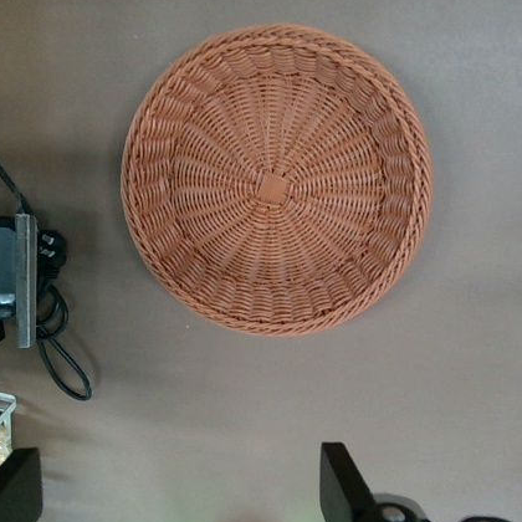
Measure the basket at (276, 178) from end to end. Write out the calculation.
Actual span ≈ 28.8 cm
Edge pixels: (276, 25), (276, 334)
Span in pixels = 334 − 25 = 309 px
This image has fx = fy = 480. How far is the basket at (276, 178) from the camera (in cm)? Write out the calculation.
Depth = focal length × actual span / span in pixels = 480 × 28.8 / 309 = 44.7 cm
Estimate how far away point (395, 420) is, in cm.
58.6
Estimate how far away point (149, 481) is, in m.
0.675
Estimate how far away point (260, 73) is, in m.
0.448
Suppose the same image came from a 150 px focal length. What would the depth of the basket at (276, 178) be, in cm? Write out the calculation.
Depth = focal length × actual span / span in pixels = 150 × 28.8 / 309 = 14.0 cm
